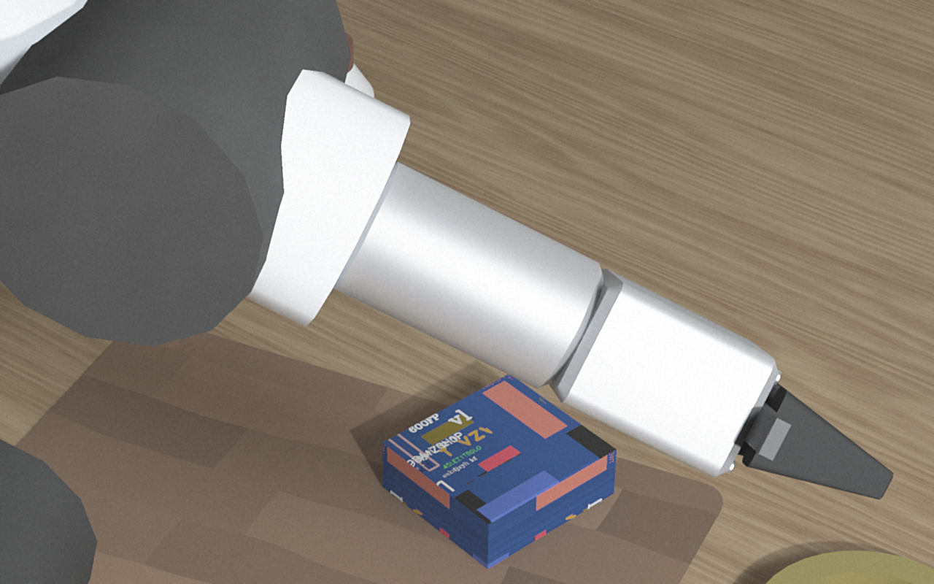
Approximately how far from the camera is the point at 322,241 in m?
0.775

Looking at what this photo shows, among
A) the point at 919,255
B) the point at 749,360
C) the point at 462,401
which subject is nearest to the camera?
the point at 749,360

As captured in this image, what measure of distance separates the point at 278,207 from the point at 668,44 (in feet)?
2.556

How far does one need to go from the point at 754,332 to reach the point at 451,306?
1.698 feet

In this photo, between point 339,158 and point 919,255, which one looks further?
point 919,255

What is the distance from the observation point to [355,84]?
1322mm

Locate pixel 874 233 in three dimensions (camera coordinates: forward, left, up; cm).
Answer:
(136.1, -21.9, 3.1)

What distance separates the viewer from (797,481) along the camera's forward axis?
3.934ft

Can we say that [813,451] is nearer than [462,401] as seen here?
Yes

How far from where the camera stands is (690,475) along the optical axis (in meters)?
1.202

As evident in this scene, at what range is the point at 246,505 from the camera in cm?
117.9

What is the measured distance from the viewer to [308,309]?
0.792m

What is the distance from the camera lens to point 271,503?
3.874ft

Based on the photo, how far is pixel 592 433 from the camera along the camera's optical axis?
1.179 metres

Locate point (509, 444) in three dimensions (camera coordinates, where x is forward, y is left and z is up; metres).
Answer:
(1.172, -0.020, -0.071)

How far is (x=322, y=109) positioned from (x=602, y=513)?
440mm

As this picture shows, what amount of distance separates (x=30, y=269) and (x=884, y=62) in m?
0.826

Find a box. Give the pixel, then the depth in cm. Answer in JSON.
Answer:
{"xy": [498, 469], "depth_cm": 115.8}
